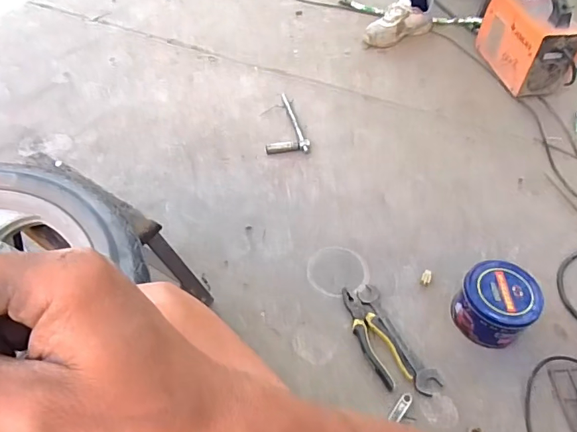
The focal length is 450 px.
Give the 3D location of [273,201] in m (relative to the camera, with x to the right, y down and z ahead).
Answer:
(-0.033, -0.033, 0.982)

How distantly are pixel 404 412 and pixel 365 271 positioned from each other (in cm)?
26.2

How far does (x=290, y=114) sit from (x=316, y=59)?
0.255 m

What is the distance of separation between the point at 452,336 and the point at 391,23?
0.936 metres

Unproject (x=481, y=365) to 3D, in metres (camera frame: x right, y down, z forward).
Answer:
(0.324, 0.250, 0.750)

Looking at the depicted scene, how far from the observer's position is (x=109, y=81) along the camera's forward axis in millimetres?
1235

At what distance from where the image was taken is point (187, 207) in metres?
0.968

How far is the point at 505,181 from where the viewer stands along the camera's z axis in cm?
102.1

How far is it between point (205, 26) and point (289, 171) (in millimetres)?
648

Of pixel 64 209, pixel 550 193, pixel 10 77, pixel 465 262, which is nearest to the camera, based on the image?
pixel 64 209

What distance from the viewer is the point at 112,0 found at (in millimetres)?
1475

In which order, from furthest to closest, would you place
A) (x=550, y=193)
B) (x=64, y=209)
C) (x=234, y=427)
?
(x=550, y=193), (x=64, y=209), (x=234, y=427)

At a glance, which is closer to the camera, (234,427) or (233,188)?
(234,427)

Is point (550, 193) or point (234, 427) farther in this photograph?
point (550, 193)

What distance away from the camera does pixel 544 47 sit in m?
1.070

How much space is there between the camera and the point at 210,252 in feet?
2.922

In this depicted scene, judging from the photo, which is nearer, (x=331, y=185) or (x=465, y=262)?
(x=465, y=262)

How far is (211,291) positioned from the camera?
0.839m

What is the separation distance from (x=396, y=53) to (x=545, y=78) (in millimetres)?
406

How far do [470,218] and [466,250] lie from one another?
0.306 ft

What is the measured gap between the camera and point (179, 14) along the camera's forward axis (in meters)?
1.422

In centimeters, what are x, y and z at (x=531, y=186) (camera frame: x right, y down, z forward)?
(54.3, -6.6, 100.1)

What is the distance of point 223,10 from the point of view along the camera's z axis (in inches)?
56.87
